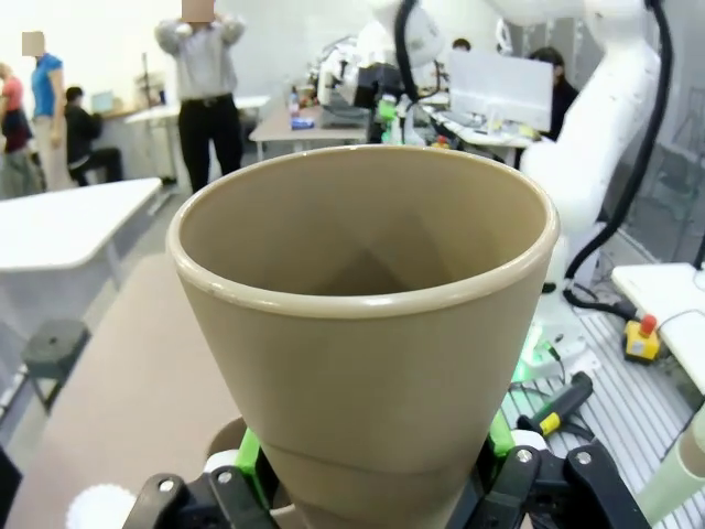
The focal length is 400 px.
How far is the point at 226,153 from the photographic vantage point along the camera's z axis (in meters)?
2.261

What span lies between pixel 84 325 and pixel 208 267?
157.0cm

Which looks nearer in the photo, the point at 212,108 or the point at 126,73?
the point at 212,108

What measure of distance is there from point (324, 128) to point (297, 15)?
10.203 ft

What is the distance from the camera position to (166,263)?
2.521 feet

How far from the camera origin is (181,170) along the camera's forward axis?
3.633m

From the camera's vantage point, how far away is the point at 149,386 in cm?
49.3

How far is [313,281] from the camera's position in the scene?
0.400 feet

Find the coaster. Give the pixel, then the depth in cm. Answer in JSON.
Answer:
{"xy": [97, 509], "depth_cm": 32.4}

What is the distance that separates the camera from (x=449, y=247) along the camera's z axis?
112 mm

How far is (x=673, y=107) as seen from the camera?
2.235 meters

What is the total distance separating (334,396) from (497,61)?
2.193m

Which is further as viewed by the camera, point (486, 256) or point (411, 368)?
point (486, 256)

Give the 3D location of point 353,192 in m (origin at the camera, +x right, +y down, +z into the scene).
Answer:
(0.000, -0.023, 0.116)

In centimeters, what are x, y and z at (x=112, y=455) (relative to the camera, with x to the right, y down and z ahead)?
(-28.9, 22.3, 39.1)

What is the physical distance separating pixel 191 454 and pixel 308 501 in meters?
0.389

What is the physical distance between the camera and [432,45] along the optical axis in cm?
67.5

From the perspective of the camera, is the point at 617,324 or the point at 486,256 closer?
the point at 486,256
